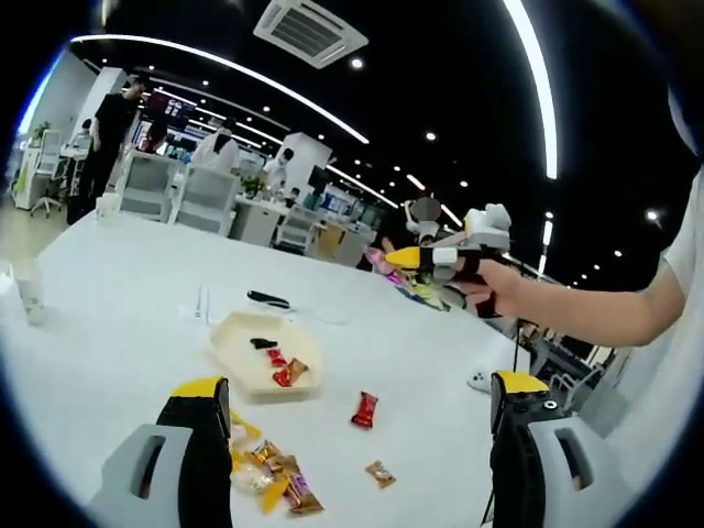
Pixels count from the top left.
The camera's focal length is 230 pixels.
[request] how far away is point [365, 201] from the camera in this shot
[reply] 5.586 m
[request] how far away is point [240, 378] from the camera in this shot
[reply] 0.297 m
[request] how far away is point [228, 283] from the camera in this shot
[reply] 0.562 m
